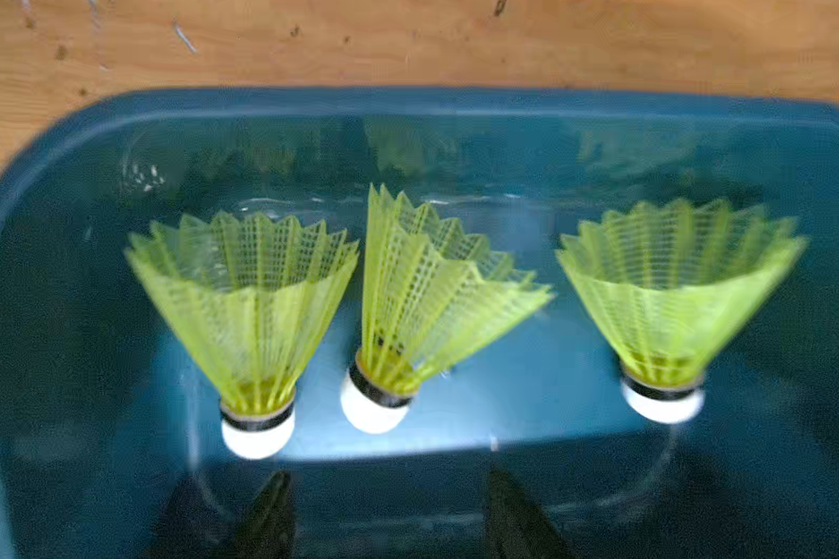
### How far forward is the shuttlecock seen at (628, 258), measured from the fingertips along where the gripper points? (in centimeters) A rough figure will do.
7

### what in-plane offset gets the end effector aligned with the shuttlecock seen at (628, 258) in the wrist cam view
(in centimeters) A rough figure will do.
right: 10; up: 3

